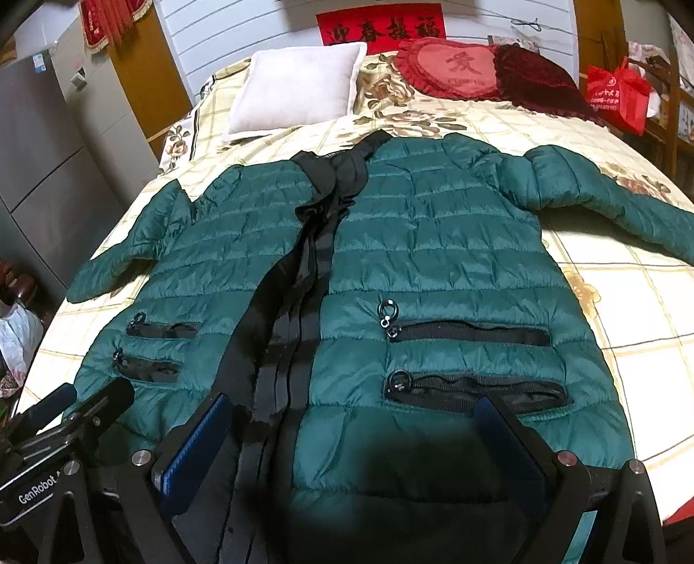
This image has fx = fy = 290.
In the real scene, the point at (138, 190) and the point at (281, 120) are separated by 49.2 inches, point to point.
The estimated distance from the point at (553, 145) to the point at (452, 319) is 11.8 inches.
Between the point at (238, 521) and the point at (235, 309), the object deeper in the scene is the point at (235, 309).
